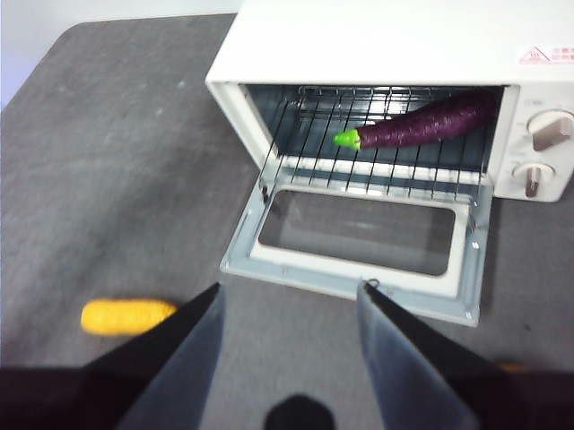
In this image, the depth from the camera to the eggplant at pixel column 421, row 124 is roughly 42.7 centimeters.
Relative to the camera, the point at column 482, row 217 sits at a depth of 43.9 centimeters.
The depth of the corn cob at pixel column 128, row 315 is 49.6 centimeters.
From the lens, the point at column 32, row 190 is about 71.6 centimeters away.
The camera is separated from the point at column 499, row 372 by 7.3 centimeters.
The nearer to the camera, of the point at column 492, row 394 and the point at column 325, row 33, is the point at column 492, row 394.
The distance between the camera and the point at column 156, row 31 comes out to 85.9 centimeters.
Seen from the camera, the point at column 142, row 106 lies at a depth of 75.1 centimeters.
